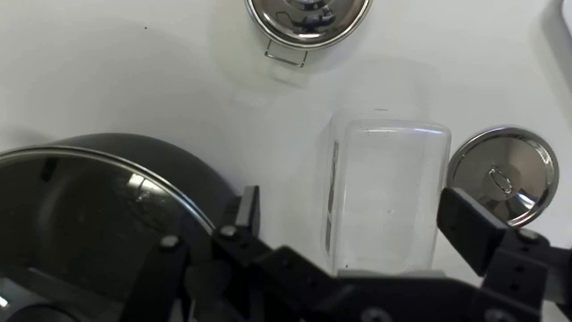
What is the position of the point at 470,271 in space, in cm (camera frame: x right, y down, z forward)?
(18.4, 11.0, 32.8)

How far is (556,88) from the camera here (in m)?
0.288

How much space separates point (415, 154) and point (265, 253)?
24.6 centimetres

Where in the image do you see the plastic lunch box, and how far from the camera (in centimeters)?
[389,197], 31.6 centimeters

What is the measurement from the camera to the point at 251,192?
14.6 cm

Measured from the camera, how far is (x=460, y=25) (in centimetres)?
28.1

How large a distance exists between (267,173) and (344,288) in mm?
239

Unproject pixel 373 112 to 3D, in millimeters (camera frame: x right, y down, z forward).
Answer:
(80, -45, 301)

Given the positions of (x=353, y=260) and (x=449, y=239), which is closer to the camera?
(x=449, y=239)

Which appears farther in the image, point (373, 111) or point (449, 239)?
point (373, 111)

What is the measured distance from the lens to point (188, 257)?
10.3 cm

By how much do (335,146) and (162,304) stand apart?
244 mm

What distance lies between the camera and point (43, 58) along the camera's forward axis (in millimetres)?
304

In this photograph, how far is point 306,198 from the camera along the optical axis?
1.052 ft

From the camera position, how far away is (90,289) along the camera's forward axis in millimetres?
326

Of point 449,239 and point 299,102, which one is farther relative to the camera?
point 299,102

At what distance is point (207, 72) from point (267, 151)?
0.091 metres

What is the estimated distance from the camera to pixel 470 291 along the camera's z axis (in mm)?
89
